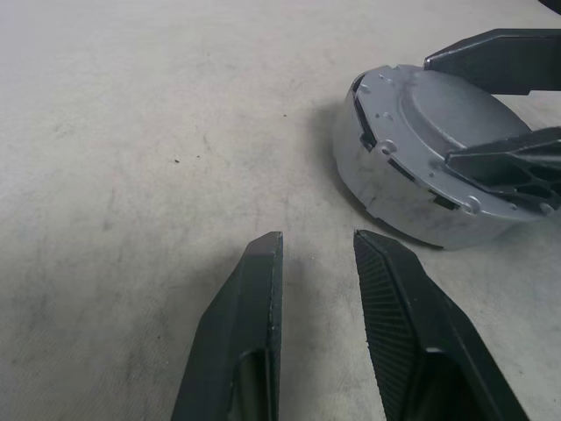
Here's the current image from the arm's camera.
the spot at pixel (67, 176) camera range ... 13.1 cm
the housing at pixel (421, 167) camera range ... 12.3 cm
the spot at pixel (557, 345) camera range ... 13.1 cm
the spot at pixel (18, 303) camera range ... 10.1 cm
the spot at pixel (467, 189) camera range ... 12.2 cm
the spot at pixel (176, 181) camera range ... 13.9 cm
